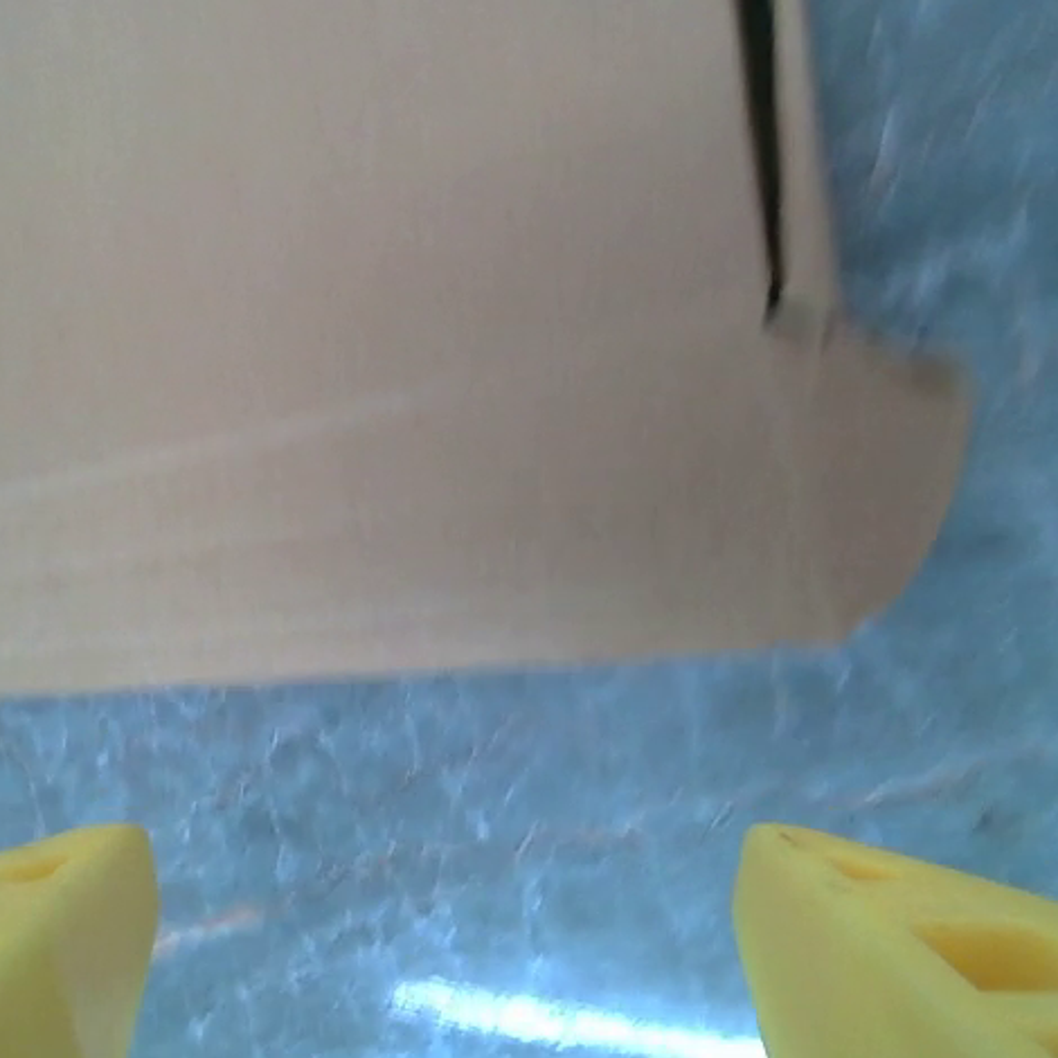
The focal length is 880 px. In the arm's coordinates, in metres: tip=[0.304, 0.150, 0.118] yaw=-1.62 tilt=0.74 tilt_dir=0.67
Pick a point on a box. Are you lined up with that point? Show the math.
Box: pixel (320, 361)
Spot straight below the gripper: (703, 734)
Error right in the picture ≈ -0.060 m
Error up in the picture ≈ 0.075 m
Picture right, in the arm's axes = (cos(yaw), sin(yaw)) = (cos(-1.62), sin(-1.62)) = (-0.049, -0.999)
Picture up, in the arm's axes = (-sin(yaw), cos(yaw)) = (0.999, -0.049)
Move = error right * picture right + error up * picture up = -0.060 * (-0.049, -0.999) + 0.075 * (0.999, -0.049) = (0.078, 0.056) m
New position = tip + move = (0.304, 0.150) + (0.078, 0.056) = (0.382, 0.206) m
Distance to move = sqrt(0.078^2 + 0.056^2) = 0.096 m
Lined up (within 0.02 m)? 0.096 >= 0.02, so no
